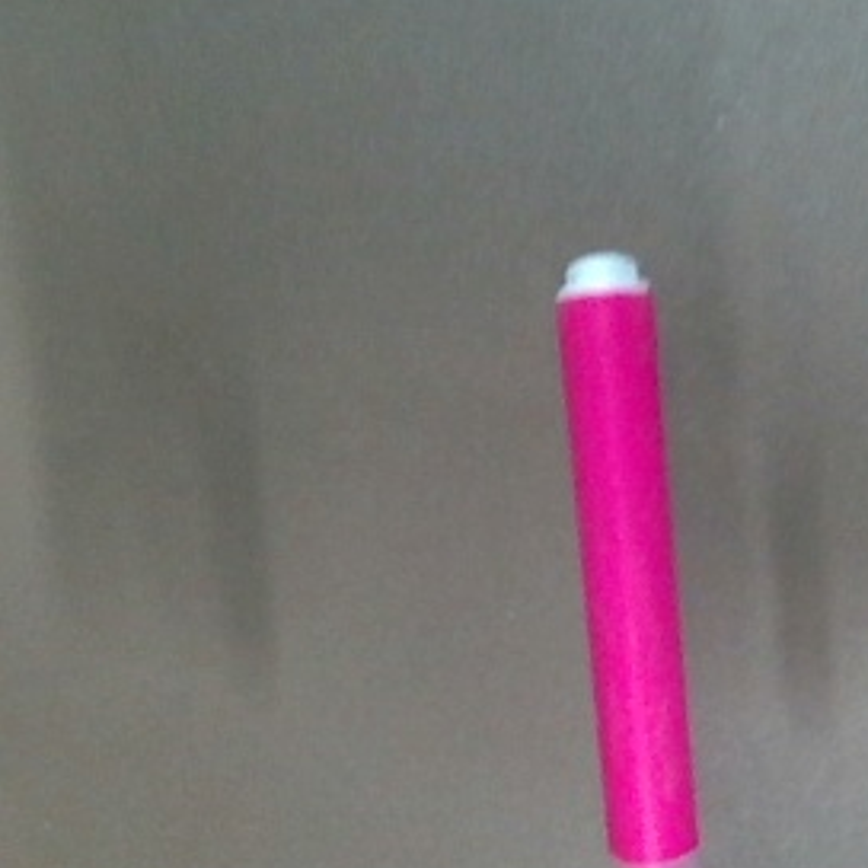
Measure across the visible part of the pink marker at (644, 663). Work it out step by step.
True size ≈ 1.5 cm
Edge pixels: (591, 668), (680, 660)
Apparent size = √((680 − 591)² + (668 − 660)²) = 89 px
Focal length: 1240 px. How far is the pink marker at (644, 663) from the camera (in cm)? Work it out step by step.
Distance = focal length × true size / apparent size = 1240 × 1.5 / 89 = 20.9 cm
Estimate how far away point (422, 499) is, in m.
0.210
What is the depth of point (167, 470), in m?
0.213
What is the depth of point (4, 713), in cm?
21.8
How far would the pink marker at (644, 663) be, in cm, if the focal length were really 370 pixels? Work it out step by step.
Distance = focal length × true size / apparent size = 370 × 1.5 / 89 = 6.2 cm
